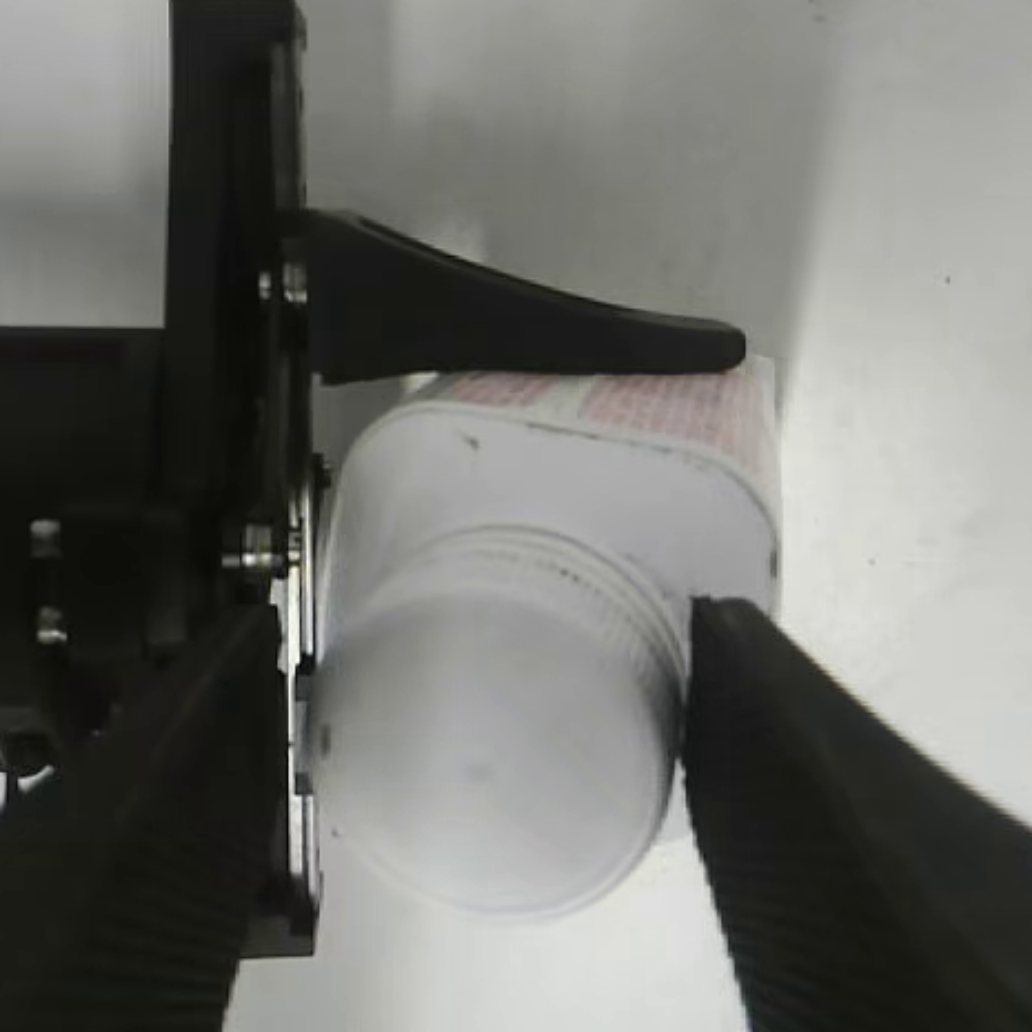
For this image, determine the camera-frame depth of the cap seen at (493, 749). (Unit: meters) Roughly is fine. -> 0.11 m, roughly.
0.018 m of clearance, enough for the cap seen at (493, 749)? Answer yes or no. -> no
